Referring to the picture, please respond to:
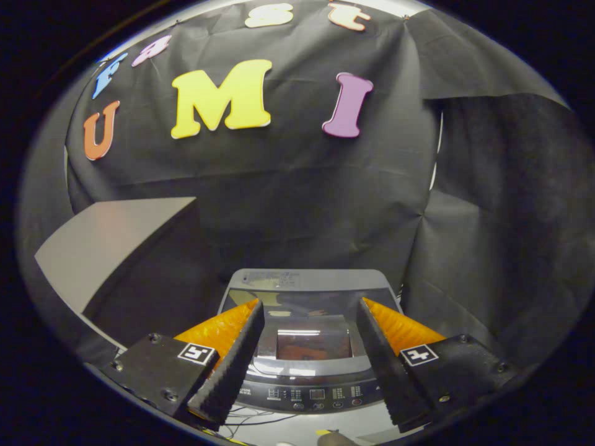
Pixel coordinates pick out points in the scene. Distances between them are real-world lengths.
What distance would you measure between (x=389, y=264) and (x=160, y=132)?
3.561 feet

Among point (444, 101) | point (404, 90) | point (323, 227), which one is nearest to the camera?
point (444, 101)

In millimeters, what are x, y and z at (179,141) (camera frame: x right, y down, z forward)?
(-419, -324, 549)

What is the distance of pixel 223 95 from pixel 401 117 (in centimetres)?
60.8

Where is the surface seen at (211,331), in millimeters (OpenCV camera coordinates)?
(-52, 72, 92)

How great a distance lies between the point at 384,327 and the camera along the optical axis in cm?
9.6

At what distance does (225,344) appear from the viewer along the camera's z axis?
8.0 cm

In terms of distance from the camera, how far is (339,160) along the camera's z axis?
0.661 m

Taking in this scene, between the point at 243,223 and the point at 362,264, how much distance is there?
535 mm

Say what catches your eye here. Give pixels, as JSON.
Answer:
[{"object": "small grey top-loading washing machine", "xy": [309, 282]}, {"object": "curved control panel", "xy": [315, 393]}]

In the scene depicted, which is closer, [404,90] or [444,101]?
[444,101]

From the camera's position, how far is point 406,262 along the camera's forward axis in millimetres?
723

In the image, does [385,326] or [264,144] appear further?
[264,144]

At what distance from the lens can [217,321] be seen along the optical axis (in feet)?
0.348

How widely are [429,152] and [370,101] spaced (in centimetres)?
29.6

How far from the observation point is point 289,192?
28.00 inches

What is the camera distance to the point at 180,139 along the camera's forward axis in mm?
546

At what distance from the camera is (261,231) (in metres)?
0.788
